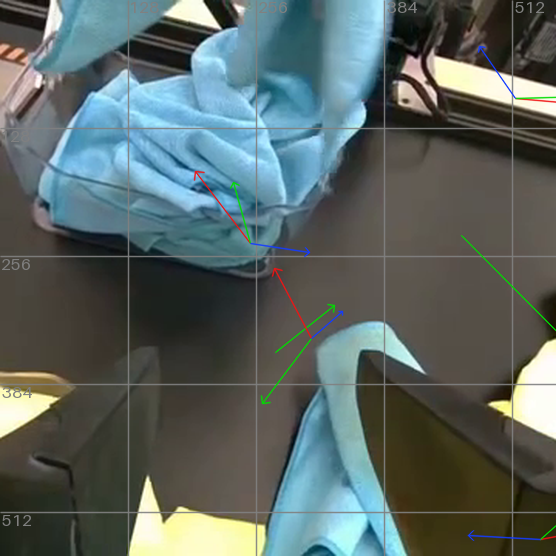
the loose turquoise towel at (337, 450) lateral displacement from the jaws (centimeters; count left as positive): -7.1
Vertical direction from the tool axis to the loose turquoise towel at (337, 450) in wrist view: down
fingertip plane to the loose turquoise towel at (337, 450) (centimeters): 17.9
